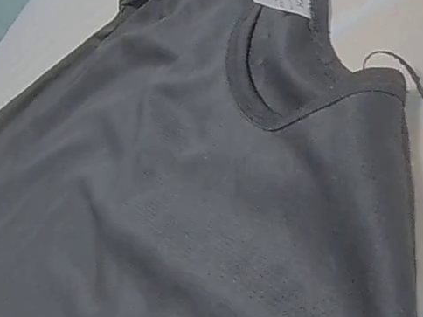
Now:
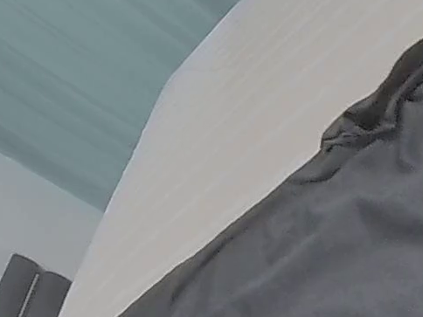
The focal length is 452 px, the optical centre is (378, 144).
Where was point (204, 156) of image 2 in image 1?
[50, 35]
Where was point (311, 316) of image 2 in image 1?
[73, 119]
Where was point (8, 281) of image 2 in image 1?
out of view
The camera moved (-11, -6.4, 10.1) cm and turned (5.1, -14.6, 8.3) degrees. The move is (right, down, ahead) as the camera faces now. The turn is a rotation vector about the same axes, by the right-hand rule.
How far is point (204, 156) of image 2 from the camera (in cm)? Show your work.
In image 1: (50, 35)
Lens distortion: too large to triangulate
Depth by eye ≈ 61.7 cm
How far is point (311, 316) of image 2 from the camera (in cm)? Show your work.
In image 1: (73, 119)
Lens distortion: too large to triangulate
Depth by eye ≈ 26.2 cm
